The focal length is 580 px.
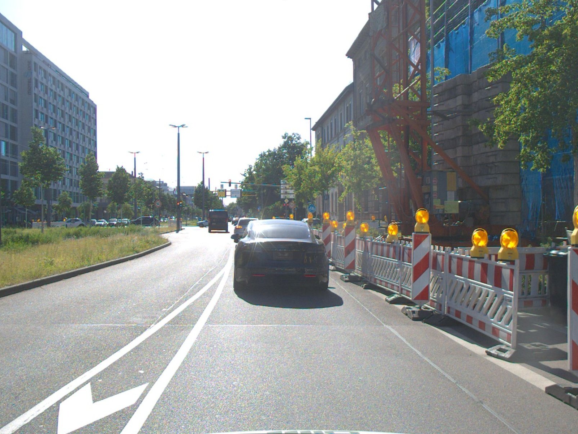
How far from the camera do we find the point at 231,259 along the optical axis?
69.0 feet

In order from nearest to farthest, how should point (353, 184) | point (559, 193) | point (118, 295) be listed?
point (118, 295) → point (559, 193) → point (353, 184)

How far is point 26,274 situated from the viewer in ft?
41.8

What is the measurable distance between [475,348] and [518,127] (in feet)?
20.6

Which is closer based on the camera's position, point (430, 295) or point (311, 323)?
point (311, 323)

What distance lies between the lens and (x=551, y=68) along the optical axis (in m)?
11.7

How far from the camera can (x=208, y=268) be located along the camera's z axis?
17.1m

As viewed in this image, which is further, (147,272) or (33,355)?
(147,272)

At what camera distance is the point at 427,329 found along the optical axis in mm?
8671

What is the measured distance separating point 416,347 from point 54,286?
8.19 m

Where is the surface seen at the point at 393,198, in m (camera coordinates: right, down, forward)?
(2.87, -0.48, 15.97)

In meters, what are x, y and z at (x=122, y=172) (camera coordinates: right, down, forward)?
(-14.08, -3.61, 49.19)

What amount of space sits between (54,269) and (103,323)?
6.69 metres

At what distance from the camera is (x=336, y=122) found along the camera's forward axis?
60.4m

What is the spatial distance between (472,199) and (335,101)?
4126 cm

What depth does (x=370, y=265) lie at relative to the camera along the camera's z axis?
13749 millimetres

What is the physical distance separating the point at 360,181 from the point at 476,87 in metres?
15.1

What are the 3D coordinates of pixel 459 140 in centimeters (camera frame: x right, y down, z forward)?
(478, -206, 1639)

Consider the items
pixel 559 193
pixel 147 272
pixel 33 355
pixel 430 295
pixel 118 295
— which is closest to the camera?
pixel 33 355

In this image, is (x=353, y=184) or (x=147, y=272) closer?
(x=147, y=272)

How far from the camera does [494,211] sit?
1539 cm

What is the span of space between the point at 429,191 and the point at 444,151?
2916mm

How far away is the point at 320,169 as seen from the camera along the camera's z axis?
41.7 m
